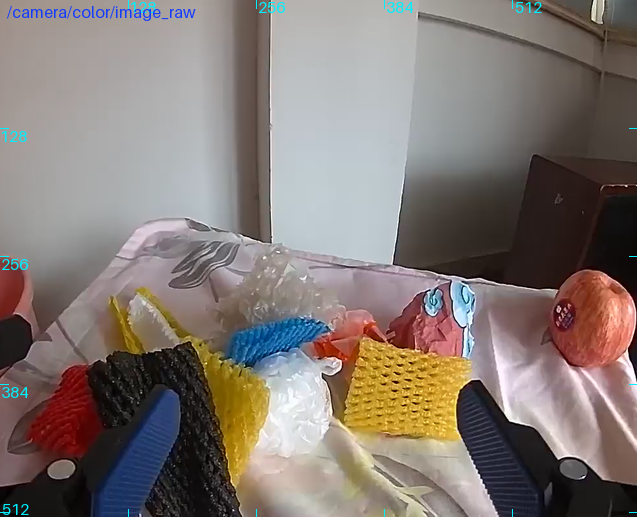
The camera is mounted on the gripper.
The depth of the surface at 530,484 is 6.6 centimeters.
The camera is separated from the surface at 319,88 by 63.1 centimeters.
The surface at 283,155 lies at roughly 66.7 centimeters from the camera.
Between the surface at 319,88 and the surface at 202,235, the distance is 35.0 centimeters.
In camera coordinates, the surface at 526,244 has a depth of 76.9 centimeters.
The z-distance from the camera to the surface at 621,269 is 74.4 centimeters.
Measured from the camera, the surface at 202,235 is 43.8 centimeters away.
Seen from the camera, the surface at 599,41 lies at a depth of 101.2 centimeters.
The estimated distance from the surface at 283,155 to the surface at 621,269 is 79.8 centimeters.
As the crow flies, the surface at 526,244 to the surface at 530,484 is 81.1 centimeters.
